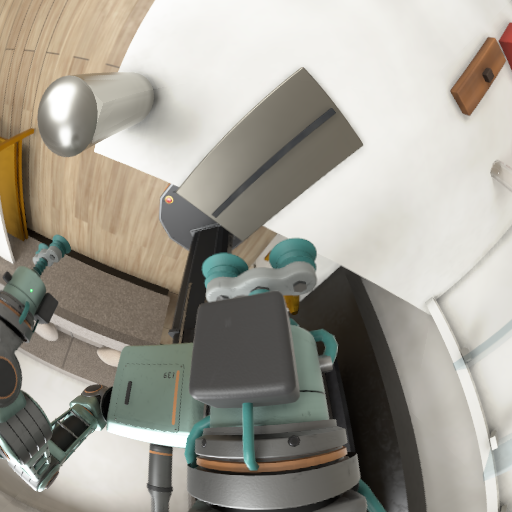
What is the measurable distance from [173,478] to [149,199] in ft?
9.980

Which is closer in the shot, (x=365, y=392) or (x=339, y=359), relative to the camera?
(x=365, y=392)

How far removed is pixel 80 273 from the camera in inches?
59.57

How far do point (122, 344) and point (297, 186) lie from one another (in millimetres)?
1690

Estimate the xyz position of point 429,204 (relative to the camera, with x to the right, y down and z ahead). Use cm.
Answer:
(43.6, -12.9, 44.1)

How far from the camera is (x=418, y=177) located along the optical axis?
1.293 feet

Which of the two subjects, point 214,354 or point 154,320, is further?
point 154,320

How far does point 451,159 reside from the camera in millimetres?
354

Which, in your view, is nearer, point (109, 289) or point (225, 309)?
point (225, 309)

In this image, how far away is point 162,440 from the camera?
0.363m

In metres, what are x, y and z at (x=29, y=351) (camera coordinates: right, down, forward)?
(-2.497, 1.053, 1.423)

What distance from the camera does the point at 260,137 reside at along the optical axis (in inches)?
13.44

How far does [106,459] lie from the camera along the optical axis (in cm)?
138.0

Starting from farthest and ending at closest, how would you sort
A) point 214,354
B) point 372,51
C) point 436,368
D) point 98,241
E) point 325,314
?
point 98,241
point 325,314
point 436,368
point 372,51
point 214,354

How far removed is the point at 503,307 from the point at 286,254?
972 mm

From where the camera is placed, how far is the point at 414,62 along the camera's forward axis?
0.749 feet

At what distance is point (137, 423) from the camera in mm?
378

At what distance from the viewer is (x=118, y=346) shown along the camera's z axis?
1450mm

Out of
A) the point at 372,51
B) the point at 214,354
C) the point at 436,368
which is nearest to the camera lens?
the point at 214,354

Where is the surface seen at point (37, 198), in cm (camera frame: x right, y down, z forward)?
(-185.1, -48.7, 123.1)

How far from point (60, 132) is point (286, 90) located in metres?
0.317

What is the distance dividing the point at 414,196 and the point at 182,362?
684 millimetres

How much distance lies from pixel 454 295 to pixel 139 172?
182.2cm
